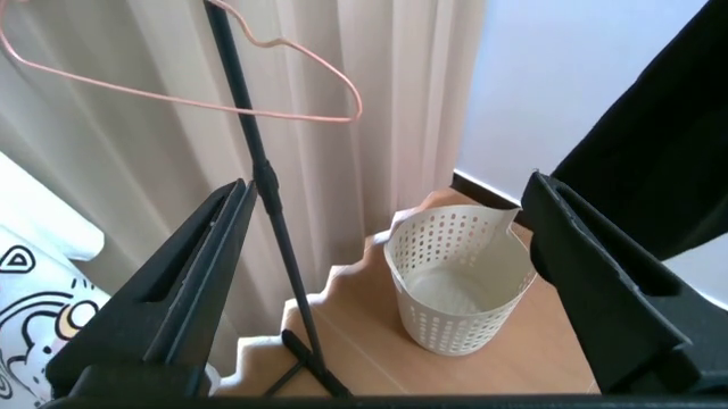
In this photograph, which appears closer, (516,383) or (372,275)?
(516,383)

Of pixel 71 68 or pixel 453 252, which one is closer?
pixel 71 68

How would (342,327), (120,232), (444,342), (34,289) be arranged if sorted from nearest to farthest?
(34,289) < (120,232) < (444,342) < (342,327)

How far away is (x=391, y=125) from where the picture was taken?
1.152m

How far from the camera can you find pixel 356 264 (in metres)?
1.448

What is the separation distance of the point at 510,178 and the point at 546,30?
0.560 metres

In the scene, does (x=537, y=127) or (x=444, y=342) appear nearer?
(x=444, y=342)

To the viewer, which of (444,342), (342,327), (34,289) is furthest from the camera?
(342,327)

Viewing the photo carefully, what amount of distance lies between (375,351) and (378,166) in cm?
59.8

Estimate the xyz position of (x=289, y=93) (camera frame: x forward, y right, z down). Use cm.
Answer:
(76.3, -14.9, -22.5)

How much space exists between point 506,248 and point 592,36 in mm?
638

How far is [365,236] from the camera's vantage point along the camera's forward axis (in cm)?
146.8

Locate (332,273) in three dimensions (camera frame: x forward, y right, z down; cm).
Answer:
(140.8, -11.2, 26.3)

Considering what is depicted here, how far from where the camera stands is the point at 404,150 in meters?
1.297

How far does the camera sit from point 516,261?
1132 millimetres

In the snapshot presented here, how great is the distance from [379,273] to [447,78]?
0.740m

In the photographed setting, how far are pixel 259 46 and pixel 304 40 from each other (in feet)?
0.383

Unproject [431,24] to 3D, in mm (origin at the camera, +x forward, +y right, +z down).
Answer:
(1047, 195, -505)

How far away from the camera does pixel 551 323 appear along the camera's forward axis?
1228 millimetres

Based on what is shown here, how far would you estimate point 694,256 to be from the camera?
1126 mm

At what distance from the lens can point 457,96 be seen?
52.64 inches

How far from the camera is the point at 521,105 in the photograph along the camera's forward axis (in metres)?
1.260

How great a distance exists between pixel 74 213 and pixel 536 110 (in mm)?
1260
